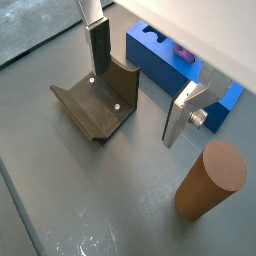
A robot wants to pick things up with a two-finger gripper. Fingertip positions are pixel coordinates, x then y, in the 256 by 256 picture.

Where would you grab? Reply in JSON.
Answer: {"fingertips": [[189, 150], [234, 211]]}

